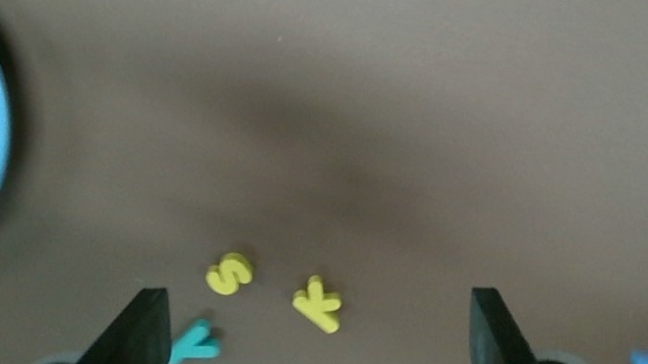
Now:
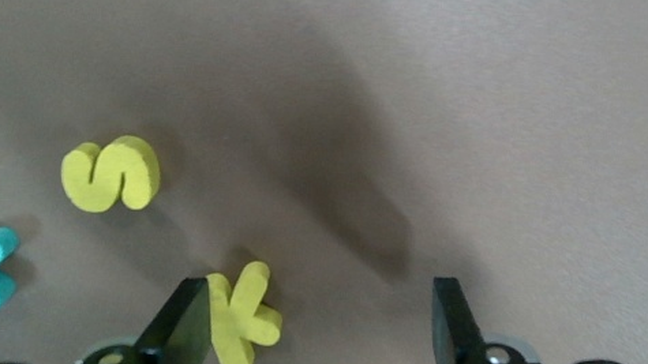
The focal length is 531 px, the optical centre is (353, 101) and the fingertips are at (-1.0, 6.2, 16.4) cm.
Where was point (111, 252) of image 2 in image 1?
[250, 308]
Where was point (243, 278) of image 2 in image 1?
[309, 286]
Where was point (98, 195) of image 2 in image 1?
[229, 285]
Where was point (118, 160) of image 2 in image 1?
[227, 266]
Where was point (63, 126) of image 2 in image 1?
[199, 264]
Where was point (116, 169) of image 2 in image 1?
[229, 271]
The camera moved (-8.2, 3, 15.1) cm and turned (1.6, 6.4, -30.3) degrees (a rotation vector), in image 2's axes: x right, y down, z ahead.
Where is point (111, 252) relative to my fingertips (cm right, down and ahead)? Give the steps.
Match in image 1: (250, 308)
Lens distortion: small
Without the rotation = (250, 308) rotated by (-1.6, -6.4, 30.3) degrees = (88, 233)
Disparity in x = 88 - 111 = -23 px
Pixels from centre = 88 - 353 = -265 px
Depth = (focal length * move right - pixels from centre * move ahead) / disparity = (531 * (-8.2) - (-265) * 15.1) / (-23) = (-4354.2 - (-4001.5)) / (-23) = -352.7 / (-23) = 15.3 cm
Right of the camera = (x - centre x) * depth / focal length = (111 - 353) * 15.3 / 531 = -7.0 cm
Down from the camera = (y - centre y) * depth / focal length = (252 - 101) * 15.3 / 531 = 4.4 cm
From the fingertips = (right, down, depth) - fingertips = (-7.0, 4.4, 15.3) - (-1.0, 6.2, 16.4) = (-6.0, -1.8, -1.1) cm
If I closed now, would that point be between the fingertips? no
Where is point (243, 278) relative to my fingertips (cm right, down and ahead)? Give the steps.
Match in image 1: (309, 286)
Lens distortion: small
Without the rotation = (309, 286) rotated by (-1.6, -6.4, 30.3) degrees = (155, 242)
Disparity in x = 155 - 243 = -88 px
Pixels from centre = 155 - 353 = -198 px
Depth = (focal length * move right - pixels from centre * move ahead) / disparity = (531 * (-8.2) - (-198) * 15.1) / (-88) = (-4354.2 - (-2989.8)) / (-88) = -1364.4 / (-88) = 15.5 cm
Right of the camera = (x - centre x) * depth / focal length = (243 - 353) * 15.5 / 531 = -3.2 cm
Down from the camera = (y - centre y) * depth / focal length = (278 - 101) * 15.5 / 531 = 5.2 cm
From the fingertips = (right, down, depth) - fingertips = (-3.2, 5.2, 15.5) - (-1.0, 6.2, 16.4) = (-2.2, -1.0, -0.9) cm
If I closed now, would that point be between the fingertips? maybe
